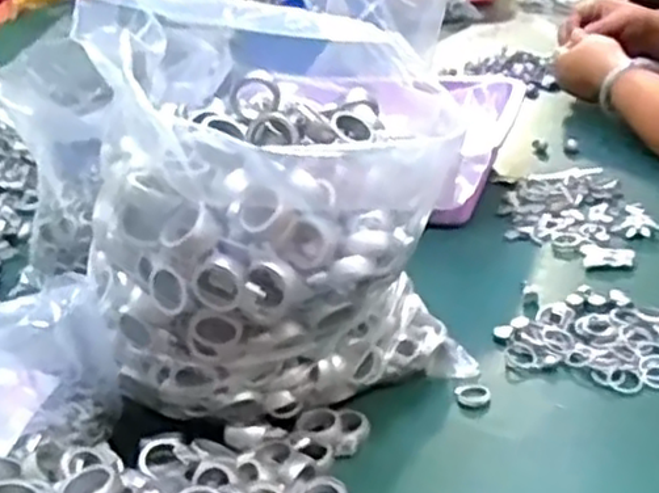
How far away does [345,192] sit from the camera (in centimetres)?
43.5

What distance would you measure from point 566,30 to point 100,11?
711 mm

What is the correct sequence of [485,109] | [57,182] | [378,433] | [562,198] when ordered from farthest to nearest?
[485,109] → [562,198] → [57,182] → [378,433]

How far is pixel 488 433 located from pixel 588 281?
0.188m

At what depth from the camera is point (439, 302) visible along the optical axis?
61.1 cm

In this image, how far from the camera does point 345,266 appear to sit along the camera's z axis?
0.412m

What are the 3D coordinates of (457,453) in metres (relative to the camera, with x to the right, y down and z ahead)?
(0.073, 0.118, 0.483)

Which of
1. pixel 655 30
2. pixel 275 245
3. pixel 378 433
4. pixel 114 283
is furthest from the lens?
pixel 655 30

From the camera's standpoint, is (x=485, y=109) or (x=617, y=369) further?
(x=485, y=109)

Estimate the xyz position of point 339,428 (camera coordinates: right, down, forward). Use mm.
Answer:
(6, 104, 489)

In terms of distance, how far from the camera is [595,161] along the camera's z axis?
84.3cm

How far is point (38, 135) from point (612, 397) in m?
0.436

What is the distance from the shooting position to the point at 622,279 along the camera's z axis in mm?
621

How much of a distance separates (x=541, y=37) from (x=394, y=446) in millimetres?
1033

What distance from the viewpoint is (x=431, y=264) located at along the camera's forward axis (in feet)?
2.216

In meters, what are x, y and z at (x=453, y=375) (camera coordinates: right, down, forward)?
(0.080, 0.083, 0.548)

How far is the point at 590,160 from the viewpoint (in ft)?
2.793

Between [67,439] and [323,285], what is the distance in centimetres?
18.3

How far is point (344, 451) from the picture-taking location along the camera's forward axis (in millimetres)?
484

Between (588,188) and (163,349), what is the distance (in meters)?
0.478

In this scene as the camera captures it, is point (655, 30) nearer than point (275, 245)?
No

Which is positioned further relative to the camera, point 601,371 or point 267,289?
point 601,371

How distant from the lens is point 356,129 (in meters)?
0.479
